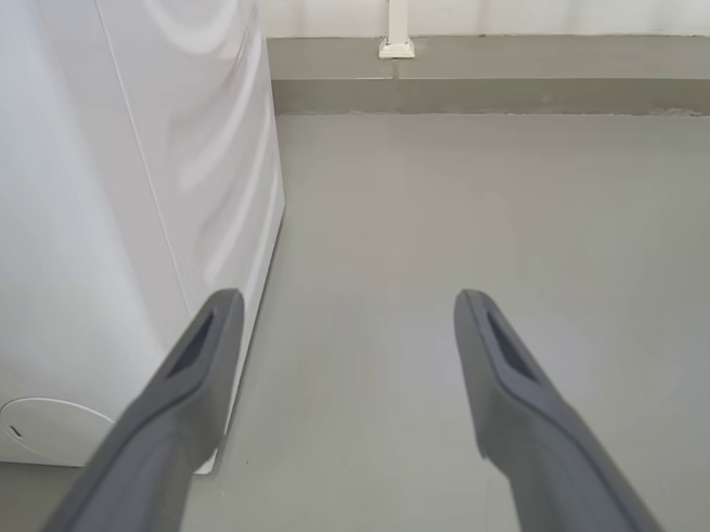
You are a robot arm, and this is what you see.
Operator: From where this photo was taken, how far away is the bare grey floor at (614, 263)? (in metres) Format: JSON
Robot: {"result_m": 0.683}
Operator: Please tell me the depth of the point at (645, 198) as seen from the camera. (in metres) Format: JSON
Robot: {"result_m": 0.787}
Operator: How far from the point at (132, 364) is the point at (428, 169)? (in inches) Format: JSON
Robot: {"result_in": 24.4}
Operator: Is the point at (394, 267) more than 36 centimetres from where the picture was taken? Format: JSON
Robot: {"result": true}
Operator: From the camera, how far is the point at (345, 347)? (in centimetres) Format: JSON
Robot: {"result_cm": 58.6}
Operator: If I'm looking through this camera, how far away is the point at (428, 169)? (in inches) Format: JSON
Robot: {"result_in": 34.0}
